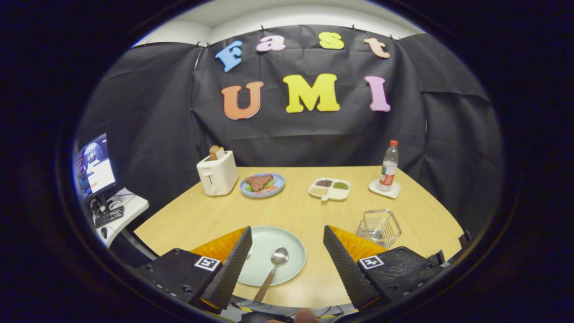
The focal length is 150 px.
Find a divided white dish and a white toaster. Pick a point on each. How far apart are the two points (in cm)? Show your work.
Divided white dish: pixel (331, 188), depth ≈ 53.6 cm
White toaster: pixel (217, 173), depth ≈ 49.6 cm
Offset across the image ≈ 43.7 cm
Depth offset = 53.6 - 49.6 = 4.0 cm
Total distance = sqrt(offset across the image^2 + depth offset^2) = sqrt(43.7^2 + 4.0^2) = 43.9 cm
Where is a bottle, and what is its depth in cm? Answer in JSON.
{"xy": [389, 168], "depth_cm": 45.3}
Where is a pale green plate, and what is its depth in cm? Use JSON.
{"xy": [287, 244], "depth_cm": 27.9}
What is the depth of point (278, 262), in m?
0.23
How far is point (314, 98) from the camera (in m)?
0.82
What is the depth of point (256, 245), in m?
0.28
